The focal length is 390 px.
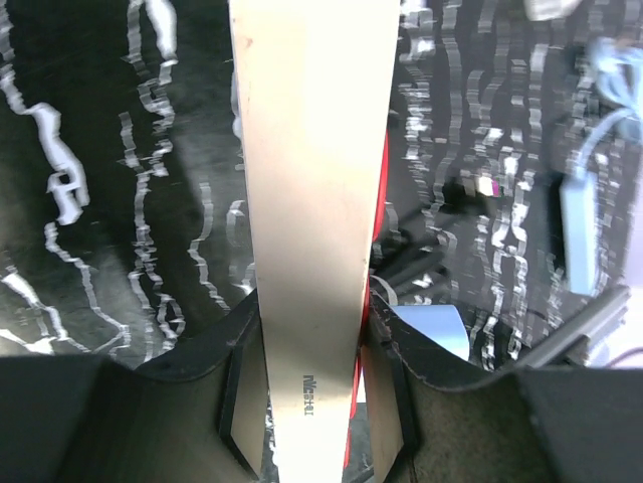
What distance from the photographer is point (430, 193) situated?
0.335 metres

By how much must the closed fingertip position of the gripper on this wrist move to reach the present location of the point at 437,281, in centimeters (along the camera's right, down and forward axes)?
(11.0, 1.5, 21.9)

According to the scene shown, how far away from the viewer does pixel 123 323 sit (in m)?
0.206

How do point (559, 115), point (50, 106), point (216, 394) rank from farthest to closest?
point (559, 115)
point (50, 106)
point (216, 394)

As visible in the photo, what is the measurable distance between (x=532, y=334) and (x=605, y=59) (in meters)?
0.345

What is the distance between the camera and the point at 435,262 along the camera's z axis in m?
0.360

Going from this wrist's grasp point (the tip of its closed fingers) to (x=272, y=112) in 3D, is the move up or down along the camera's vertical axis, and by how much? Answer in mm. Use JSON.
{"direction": "up", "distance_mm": 44}

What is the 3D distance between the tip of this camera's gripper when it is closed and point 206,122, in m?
0.121

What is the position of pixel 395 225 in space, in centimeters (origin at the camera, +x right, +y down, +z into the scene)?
(5.8, -1.6, 31.7)

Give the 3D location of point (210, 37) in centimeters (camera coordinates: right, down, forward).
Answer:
(-5.9, -10.8, 20.2)

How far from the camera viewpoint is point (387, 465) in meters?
0.087

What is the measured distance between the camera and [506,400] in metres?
0.040

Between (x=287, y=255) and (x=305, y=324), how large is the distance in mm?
25

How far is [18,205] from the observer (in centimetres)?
16.9

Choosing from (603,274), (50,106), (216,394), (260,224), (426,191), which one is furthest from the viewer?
(603,274)

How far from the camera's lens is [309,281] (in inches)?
3.90

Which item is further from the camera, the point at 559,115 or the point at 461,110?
the point at 559,115

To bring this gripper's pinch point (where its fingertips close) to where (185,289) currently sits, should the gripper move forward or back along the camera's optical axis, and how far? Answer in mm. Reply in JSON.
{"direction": "forward", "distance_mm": 73}

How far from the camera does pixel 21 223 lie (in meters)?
0.171

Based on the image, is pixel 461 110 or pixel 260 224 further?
pixel 461 110

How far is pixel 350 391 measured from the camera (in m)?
0.129

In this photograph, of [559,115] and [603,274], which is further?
[603,274]

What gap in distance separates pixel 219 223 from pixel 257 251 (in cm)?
14.2

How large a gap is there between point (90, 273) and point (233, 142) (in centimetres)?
10.1

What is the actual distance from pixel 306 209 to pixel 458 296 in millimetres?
345

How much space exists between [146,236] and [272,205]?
5.64 inches

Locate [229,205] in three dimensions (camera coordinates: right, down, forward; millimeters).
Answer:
(-54, -23, 228)
